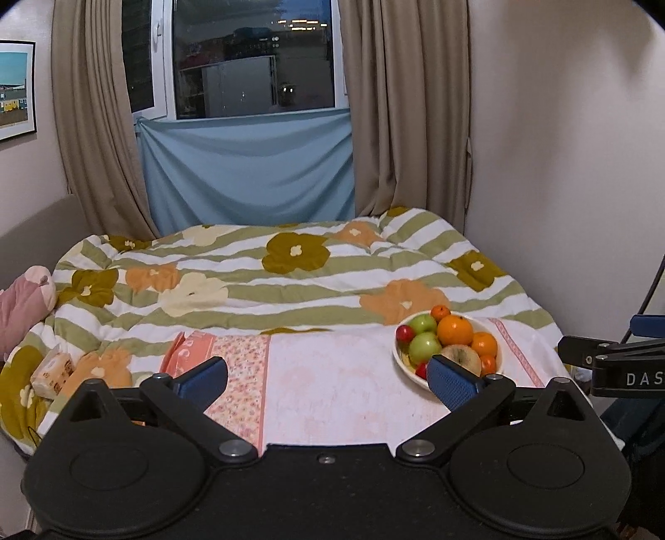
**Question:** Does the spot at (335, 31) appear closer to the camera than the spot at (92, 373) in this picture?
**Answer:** no

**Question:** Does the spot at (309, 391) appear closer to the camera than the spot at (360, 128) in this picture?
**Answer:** yes

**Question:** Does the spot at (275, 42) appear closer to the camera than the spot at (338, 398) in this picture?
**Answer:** no

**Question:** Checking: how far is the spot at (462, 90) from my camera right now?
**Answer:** 1.23 m or so.

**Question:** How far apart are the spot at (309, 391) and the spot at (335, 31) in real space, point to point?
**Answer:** ~1.68 m

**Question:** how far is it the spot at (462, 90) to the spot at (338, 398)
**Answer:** Close to 1.56 m.

